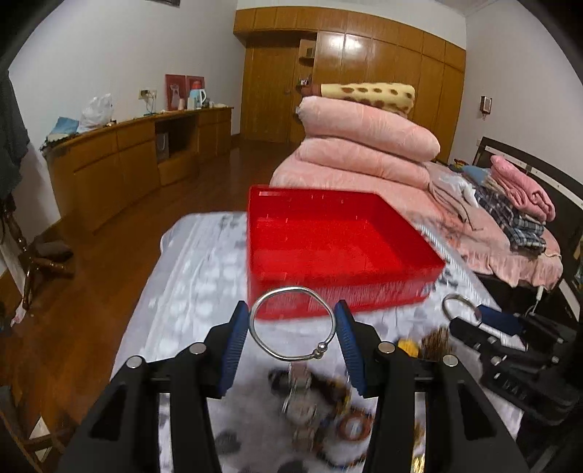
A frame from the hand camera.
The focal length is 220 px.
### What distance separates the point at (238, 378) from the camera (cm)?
The camera is separated from the point at (238, 378) by 17.6 centimetres.

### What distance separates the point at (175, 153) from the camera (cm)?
The camera is separated from the point at (175, 153) by 173.4 centimetres.

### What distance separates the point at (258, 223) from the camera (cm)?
The camera is separated from the point at (258, 223) by 39.7 centimetres.

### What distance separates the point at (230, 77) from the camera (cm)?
The camera is separated from the point at (230, 77) by 266.4 centimetres.

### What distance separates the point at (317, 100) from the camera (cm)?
The camera is separated from the point at (317, 100) by 78.9 centimetres.

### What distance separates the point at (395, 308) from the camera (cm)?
The camera is separated from the point at (395, 308) by 26.3 centimetres.

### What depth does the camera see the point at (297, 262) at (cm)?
The point at (297, 262) lies at roughly 32.5 centimetres from the camera.

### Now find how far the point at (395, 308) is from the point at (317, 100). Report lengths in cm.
The estimated distance from the point at (395, 308) to the point at (317, 100) is 87.5 centimetres.

